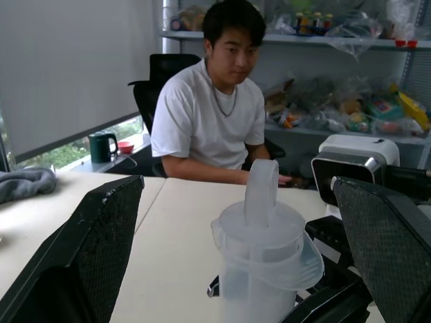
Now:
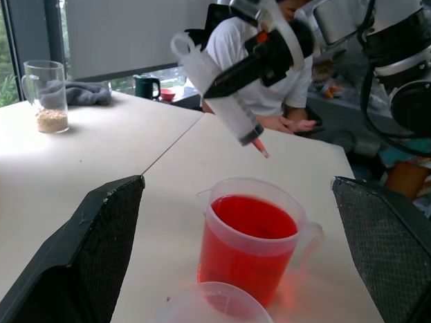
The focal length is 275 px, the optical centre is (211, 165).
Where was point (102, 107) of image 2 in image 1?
[46, 196]
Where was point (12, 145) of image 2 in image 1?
out of view
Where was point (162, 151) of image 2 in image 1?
hidden
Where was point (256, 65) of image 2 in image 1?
moved
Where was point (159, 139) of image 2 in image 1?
hidden
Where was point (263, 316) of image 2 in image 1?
out of view
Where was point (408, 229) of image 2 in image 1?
on the gripper
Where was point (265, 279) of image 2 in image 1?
out of view
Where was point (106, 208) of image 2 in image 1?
on the gripper
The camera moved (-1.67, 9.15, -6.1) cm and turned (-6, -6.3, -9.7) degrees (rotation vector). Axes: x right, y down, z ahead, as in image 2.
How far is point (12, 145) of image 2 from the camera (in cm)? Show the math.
Same point in image 1: out of view, so can't triangulate
Depth ≈ 45.1 cm
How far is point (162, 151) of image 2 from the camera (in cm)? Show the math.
Same point in image 1: hidden, so can't triangulate
Depth ≈ 52.2 cm
